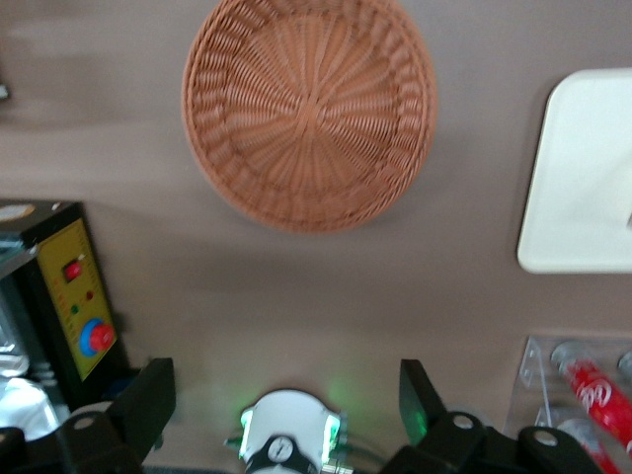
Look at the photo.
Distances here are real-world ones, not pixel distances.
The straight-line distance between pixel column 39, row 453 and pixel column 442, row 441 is 10.4 cm.
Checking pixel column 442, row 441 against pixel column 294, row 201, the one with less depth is pixel column 442, row 441.
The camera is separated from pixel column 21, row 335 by 52.8 cm.
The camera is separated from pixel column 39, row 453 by 9.9 cm.
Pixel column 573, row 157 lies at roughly 48.9 cm from the camera.
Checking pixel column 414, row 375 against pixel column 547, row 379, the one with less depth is pixel column 414, row 375.
